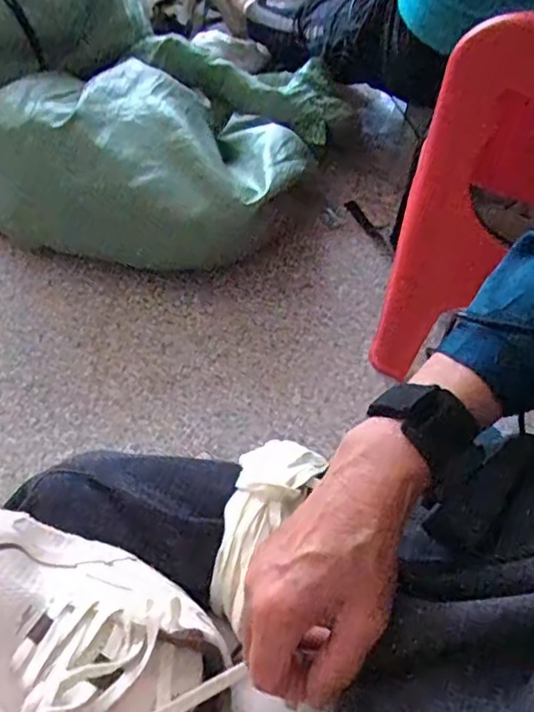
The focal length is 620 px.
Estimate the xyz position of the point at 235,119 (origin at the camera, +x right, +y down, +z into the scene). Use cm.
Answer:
(-6.3, -47.5, 123.1)

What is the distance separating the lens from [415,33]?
101.1 centimetres

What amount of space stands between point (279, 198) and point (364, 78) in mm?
354

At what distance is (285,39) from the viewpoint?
1.49 metres

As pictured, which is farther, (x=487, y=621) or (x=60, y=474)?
(x=60, y=474)

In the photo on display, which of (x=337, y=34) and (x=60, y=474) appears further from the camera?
(x=337, y=34)

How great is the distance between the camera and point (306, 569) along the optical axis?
310 mm

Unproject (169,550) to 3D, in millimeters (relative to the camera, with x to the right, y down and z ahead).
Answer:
(-71, 141, 449)

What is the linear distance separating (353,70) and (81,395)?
0.85 meters

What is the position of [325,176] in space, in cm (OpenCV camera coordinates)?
(11.3, -35.0, 120.4)

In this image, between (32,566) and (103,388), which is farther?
(103,388)

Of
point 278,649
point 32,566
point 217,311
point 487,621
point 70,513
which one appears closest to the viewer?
point 487,621

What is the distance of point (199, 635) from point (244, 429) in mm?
620

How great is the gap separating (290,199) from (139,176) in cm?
27.8

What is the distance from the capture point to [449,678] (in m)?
0.29

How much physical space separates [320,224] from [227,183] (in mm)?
221

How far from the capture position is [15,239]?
1215mm

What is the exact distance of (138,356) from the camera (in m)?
1.08

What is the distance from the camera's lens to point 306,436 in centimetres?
97.9

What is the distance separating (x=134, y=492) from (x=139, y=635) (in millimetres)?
120

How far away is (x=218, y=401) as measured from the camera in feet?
3.34

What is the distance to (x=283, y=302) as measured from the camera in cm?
111.7

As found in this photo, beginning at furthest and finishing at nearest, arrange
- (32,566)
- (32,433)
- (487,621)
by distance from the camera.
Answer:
1. (32,433)
2. (32,566)
3. (487,621)
